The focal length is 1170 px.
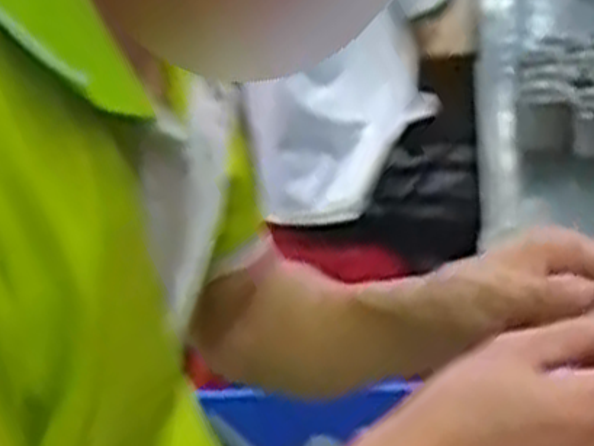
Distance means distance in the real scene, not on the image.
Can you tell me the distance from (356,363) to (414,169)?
78.4cm

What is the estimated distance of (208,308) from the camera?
756mm

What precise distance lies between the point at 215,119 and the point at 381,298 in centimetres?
13.7

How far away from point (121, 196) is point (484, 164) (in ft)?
2.58

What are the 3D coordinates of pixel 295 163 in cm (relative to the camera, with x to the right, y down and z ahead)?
(-0.2, -7.4, 145.2)

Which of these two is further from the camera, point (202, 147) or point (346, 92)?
point (346, 92)

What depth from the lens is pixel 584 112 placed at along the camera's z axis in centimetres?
105.7

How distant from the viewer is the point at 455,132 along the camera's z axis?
1522 mm

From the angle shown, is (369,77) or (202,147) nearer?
(202,147)

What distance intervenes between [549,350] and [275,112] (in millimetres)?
915

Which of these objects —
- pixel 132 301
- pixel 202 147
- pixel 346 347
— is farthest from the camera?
pixel 346 347

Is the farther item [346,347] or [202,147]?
[346,347]

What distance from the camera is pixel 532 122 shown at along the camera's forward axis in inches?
42.61

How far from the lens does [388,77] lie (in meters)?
1.46

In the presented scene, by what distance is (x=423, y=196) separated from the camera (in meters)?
1.49

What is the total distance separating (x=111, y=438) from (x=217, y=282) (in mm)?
237

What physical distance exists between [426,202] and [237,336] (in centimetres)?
77.9

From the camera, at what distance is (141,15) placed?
0.47 m

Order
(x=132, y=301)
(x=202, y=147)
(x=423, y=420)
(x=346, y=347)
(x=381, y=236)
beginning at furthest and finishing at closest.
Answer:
(x=381, y=236), (x=346, y=347), (x=202, y=147), (x=132, y=301), (x=423, y=420)

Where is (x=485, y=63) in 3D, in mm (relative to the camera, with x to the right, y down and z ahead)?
(214, -181, 1324)

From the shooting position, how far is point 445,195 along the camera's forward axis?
1505 millimetres

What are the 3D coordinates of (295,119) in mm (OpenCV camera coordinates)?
(-2, -123, 1395)

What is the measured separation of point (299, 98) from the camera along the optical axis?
1370 millimetres
